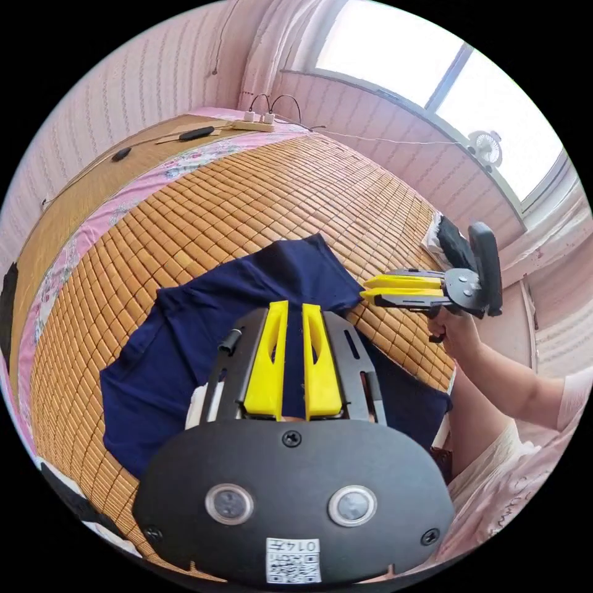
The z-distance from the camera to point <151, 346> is 21 cm.
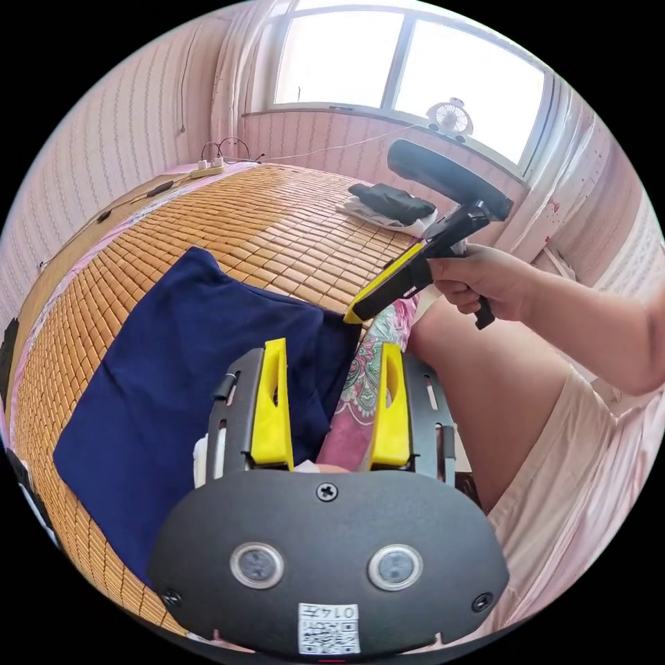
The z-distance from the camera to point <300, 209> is 43 cm.
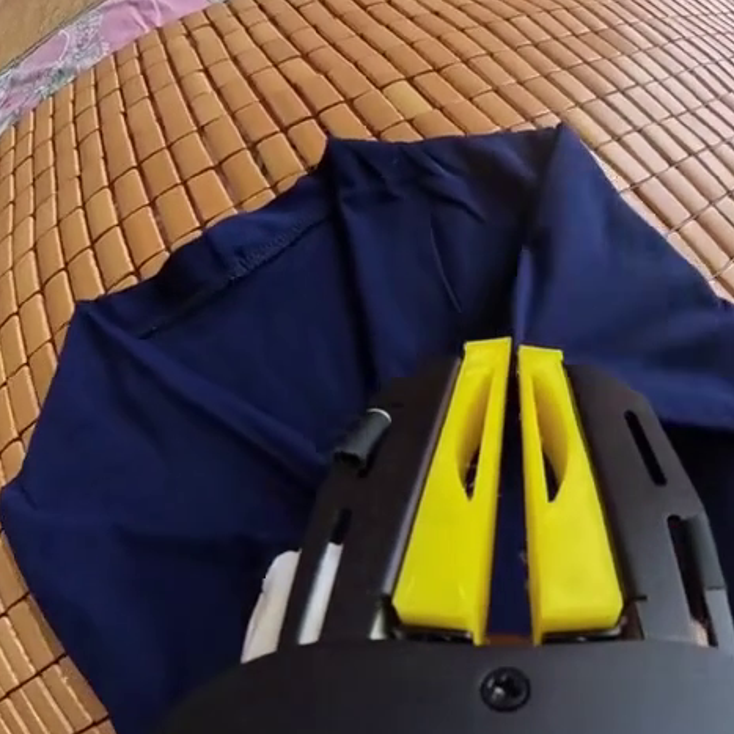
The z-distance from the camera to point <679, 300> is 21 cm.
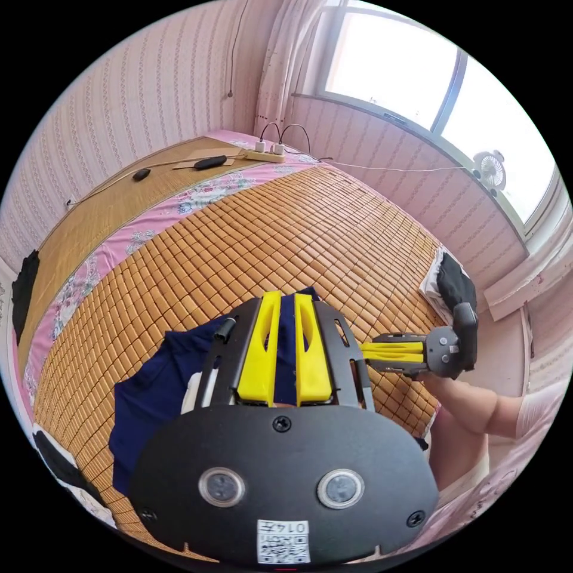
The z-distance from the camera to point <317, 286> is 39 cm.
